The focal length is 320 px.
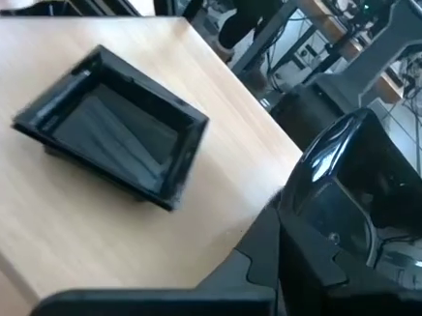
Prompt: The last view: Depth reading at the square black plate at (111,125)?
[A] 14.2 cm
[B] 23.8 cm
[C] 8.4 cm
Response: A

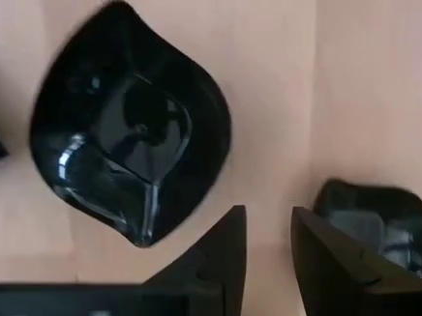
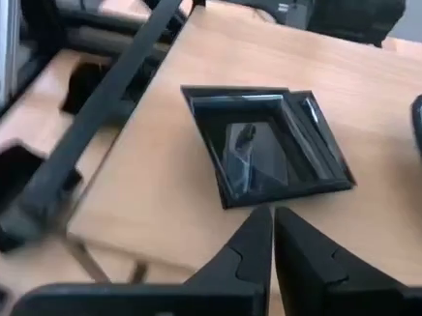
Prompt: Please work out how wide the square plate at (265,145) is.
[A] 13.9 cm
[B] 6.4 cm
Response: B

